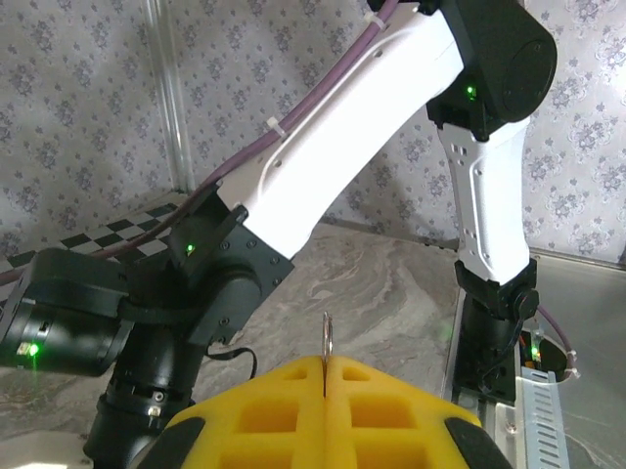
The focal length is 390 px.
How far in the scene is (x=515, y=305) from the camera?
435mm

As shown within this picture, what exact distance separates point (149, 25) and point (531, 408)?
3.285 feet

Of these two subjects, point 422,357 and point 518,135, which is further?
point 422,357

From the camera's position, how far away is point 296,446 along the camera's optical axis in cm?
5.7

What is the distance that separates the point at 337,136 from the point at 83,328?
0.188m

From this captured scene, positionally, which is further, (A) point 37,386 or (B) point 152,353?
(A) point 37,386

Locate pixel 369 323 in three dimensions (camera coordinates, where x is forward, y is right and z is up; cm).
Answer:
(55.9, 7.5, -12.9)

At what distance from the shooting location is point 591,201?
2.242ft

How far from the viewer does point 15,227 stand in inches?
26.51

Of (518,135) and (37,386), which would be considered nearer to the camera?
(518,135)

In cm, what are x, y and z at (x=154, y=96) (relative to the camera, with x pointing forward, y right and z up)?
(90.7, -38.9, 33.1)

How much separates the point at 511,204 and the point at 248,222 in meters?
0.269

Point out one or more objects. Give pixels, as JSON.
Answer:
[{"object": "thin keyring", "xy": [329, 332]}]

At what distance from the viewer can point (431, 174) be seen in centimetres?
77.8

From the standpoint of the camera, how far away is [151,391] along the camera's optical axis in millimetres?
240

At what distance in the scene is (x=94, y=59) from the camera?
0.752m

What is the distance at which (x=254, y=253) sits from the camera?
24.0 centimetres

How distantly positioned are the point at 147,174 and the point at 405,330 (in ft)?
2.375
